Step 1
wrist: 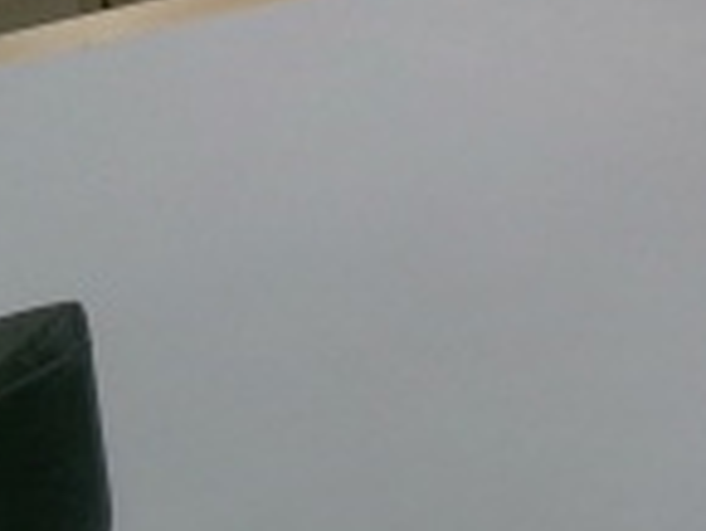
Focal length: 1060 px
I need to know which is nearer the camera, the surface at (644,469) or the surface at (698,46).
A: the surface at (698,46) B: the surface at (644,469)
B
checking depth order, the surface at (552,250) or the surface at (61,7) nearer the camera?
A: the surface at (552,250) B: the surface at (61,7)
A
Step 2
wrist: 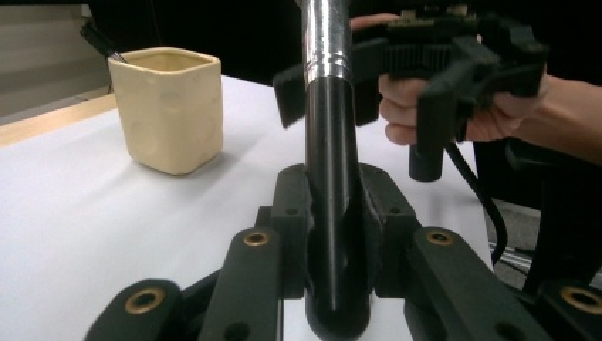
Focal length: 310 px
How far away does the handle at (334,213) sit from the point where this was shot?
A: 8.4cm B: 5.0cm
A
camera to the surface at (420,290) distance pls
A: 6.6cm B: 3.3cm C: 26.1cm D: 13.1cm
A
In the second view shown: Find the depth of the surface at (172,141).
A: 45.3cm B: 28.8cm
B
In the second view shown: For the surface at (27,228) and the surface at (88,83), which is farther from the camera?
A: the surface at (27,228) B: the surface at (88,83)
B
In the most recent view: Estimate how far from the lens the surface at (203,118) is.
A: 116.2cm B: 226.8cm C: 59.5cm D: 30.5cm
D
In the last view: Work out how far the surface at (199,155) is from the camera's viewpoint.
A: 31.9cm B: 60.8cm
A
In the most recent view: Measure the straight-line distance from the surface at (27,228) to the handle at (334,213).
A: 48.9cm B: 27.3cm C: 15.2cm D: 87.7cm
B
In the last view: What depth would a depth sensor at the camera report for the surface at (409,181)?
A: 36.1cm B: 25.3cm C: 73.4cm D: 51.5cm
A
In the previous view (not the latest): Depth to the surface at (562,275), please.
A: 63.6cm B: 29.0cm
B
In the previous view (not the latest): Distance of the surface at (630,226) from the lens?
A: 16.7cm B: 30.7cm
B
